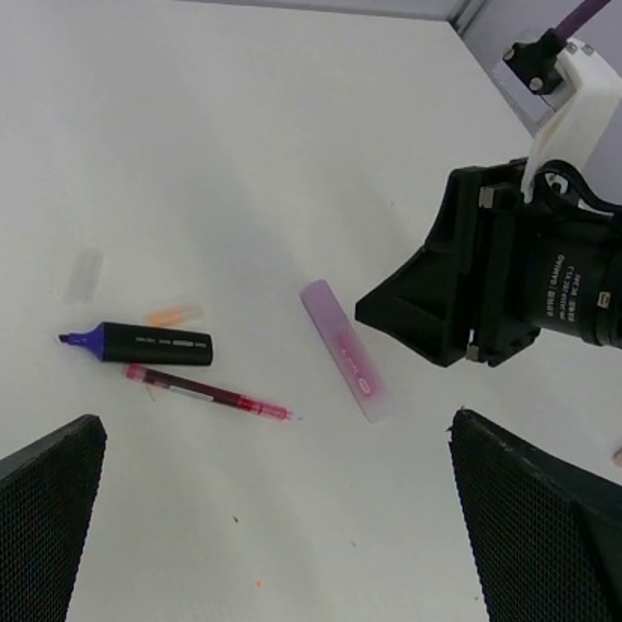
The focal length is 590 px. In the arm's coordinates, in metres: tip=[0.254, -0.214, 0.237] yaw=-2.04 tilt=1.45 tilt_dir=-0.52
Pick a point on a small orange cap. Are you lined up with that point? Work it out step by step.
Small orange cap: pixel (176, 314)
Spot straight below the gripper: (127, 586)
Error right in the picture ≈ 0.010 m
Error up in the picture ≈ 0.183 m
Picture right, in the arm's axes = (cos(yaw), sin(yaw)) = (cos(-2.04), sin(-2.04)) = (-0.452, -0.892)
Picture up, in the arm's axes = (-sin(yaw), cos(yaw)) = (0.892, -0.452)
Move = error right × picture right + error up × picture up = 0.010 × (-0.452, -0.892) + 0.183 × (0.892, -0.452) = (0.159, -0.092) m
New position = tip + move = (0.254, -0.214) + (0.159, -0.092) = (0.413, -0.306) m
Distance to move = √(0.159² + (-0.092)²) = 0.184 m
Lined up (within 0.02 m)? 0.184 ≥ 0.02, so no
